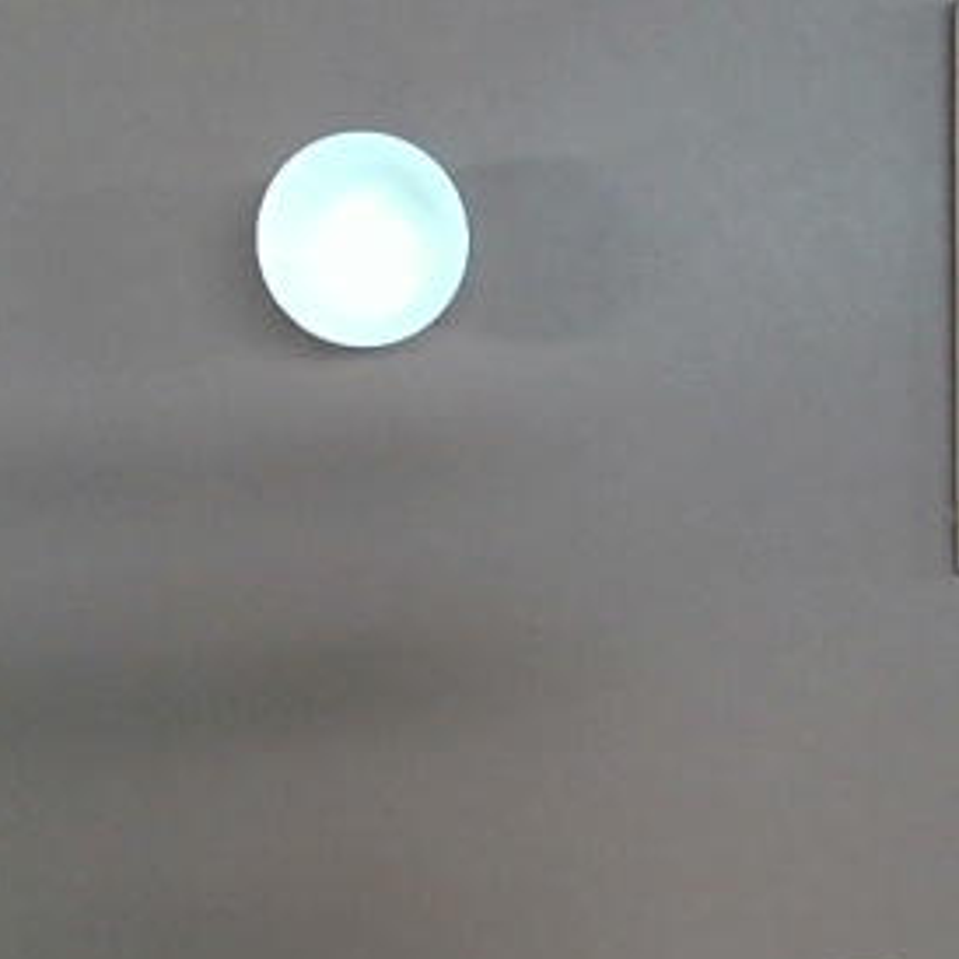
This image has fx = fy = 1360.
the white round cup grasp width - 3.1 inches
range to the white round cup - 20.4 inches
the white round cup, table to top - 2.5 inches
